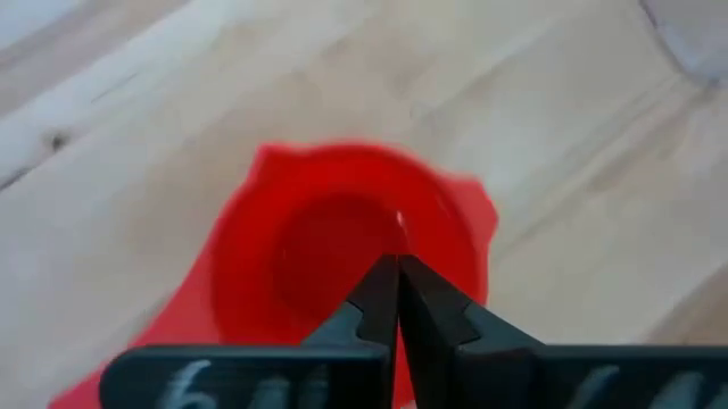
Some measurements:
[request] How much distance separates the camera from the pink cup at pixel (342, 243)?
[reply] 145 mm
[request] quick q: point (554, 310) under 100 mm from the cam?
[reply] no
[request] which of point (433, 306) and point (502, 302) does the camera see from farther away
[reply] point (502, 302)
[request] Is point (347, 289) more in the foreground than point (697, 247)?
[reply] yes
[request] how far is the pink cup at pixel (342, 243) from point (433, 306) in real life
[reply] 76 mm
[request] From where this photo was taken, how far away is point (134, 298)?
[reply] 142 mm
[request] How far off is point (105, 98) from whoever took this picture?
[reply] 138 mm
